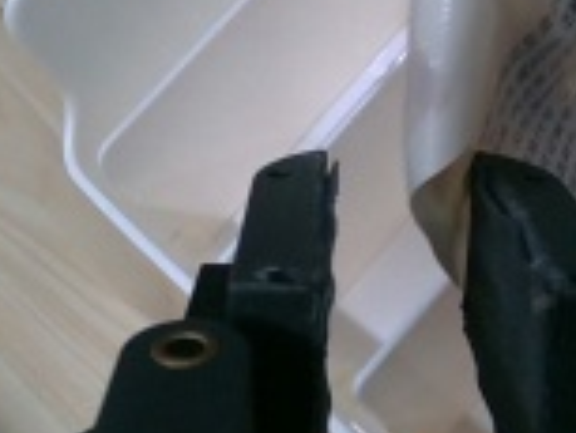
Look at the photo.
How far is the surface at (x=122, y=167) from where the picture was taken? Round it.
23 cm
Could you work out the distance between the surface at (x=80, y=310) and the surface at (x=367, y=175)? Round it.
12 cm
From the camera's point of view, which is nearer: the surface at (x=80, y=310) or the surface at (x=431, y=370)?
The surface at (x=431, y=370)
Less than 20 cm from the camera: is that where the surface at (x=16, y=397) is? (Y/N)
N
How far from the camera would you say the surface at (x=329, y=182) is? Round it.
10 cm
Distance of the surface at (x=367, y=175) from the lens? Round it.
21 cm
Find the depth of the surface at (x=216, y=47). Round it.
23 cm
